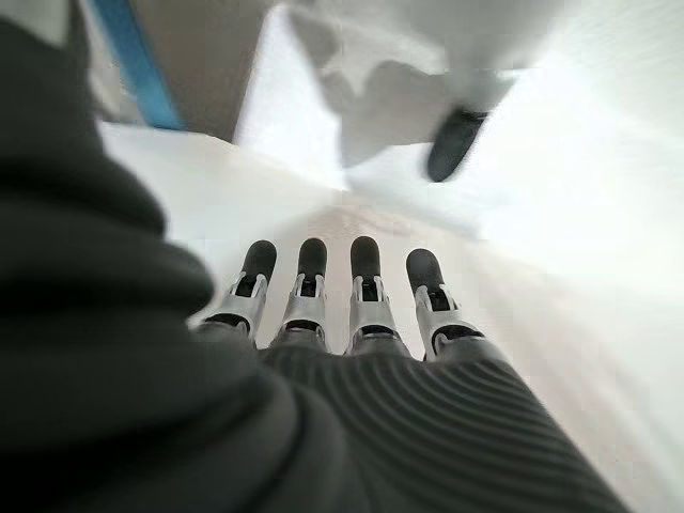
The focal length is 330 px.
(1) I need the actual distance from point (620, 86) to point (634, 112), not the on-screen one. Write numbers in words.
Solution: thirty-seven millimetres
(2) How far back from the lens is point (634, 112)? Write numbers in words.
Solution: four hundred eleven millimetres
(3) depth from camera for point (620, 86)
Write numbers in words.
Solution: four hundred three millimetres
